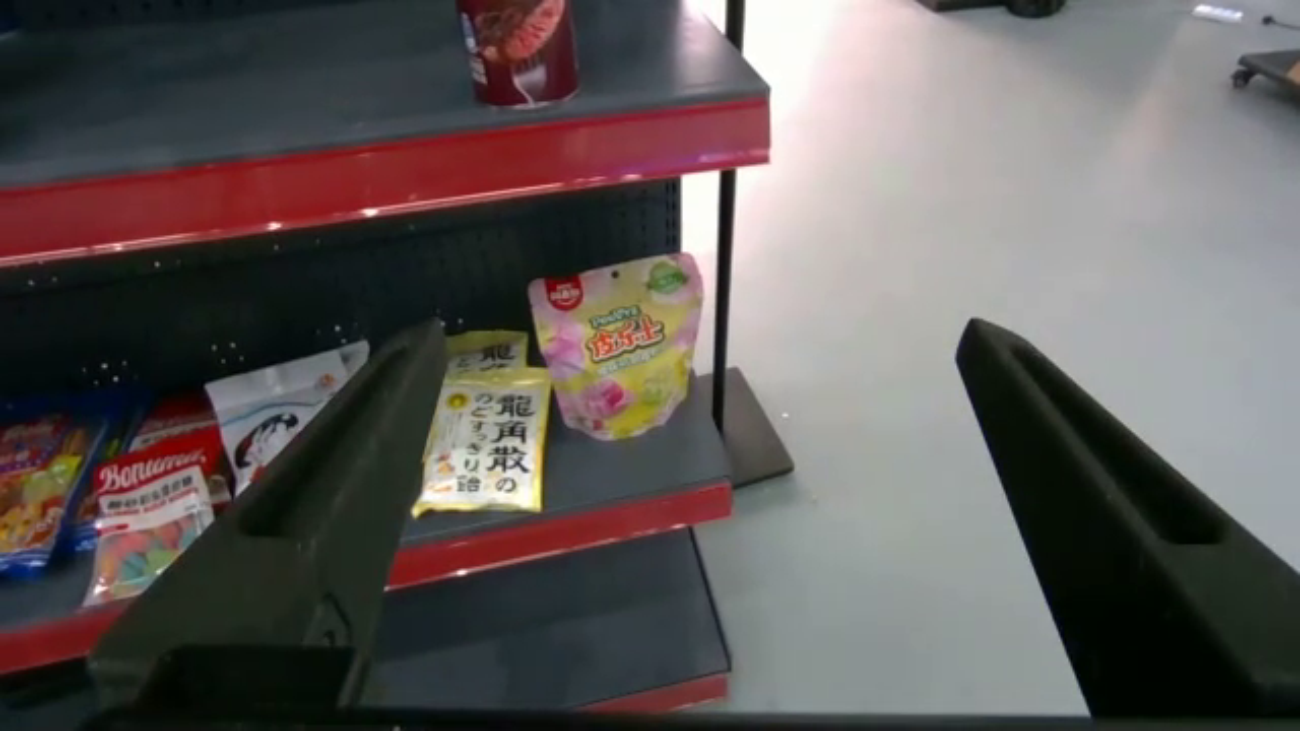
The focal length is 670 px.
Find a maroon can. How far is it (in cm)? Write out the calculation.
Position in the image: (521, 47)
Endpoints: (470, 53), (575, 53)
Apparent size = 575 − 470 = 105 px
Actual size ≈ 6.0 cm
Distance = focal length × actual size / apparent size = 670 × 6.0 / 105 = 38.3 cm
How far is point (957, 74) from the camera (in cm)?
248.2
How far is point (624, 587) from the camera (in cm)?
105.7
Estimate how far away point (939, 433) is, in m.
1.404
